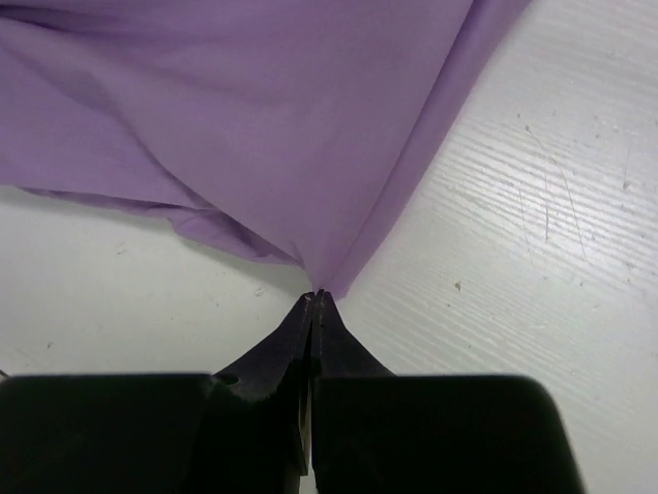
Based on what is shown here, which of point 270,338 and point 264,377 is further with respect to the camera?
point 270,338

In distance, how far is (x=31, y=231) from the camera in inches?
9.45

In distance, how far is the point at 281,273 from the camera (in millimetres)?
208

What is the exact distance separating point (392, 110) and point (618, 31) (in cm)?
11.5

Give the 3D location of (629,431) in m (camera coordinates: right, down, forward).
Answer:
(0.130, 0.079, 0.173)

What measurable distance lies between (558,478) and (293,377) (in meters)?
0.052

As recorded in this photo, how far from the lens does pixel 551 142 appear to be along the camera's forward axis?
0.621ft

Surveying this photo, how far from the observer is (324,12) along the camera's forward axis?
0.183 meters

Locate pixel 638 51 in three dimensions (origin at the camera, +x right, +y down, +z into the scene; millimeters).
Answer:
(143, -90, 186)

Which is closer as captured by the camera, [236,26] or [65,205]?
[236,26]

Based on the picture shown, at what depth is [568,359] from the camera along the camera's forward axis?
0.591ft

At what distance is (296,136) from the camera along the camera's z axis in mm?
188

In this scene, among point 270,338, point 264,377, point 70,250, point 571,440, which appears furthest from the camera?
point 70,250

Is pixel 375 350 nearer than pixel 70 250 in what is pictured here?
Yes

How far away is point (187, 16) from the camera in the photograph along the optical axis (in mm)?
194

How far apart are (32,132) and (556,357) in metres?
0.282

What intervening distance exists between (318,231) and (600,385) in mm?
142

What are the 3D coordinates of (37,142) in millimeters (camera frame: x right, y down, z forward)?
(-153, -55, 214)

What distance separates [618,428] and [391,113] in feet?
0.553

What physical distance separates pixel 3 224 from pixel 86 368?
0.103 metres

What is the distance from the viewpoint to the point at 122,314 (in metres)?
0.223

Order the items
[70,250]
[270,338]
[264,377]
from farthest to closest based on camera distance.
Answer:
[70,250]
[270,338]
[264,377]

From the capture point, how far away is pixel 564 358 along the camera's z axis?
181 millimetres
